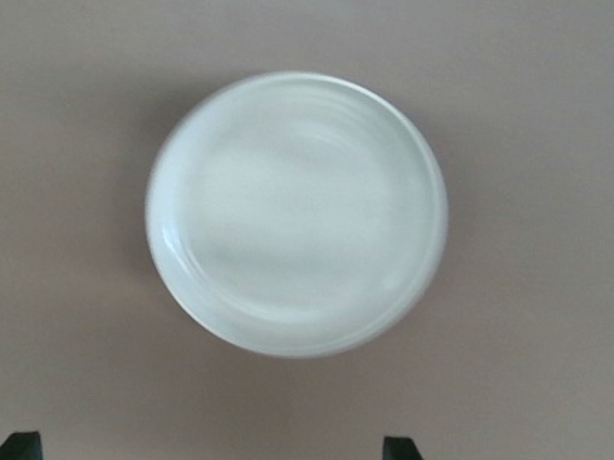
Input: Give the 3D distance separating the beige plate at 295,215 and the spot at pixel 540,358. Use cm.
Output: Around 22 cm.
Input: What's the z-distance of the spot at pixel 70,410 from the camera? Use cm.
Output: Around 45 cm.
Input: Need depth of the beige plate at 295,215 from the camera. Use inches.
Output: Around 16 in.
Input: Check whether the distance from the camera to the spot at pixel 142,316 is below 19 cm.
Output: No.
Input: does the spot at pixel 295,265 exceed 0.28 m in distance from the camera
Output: Yes.
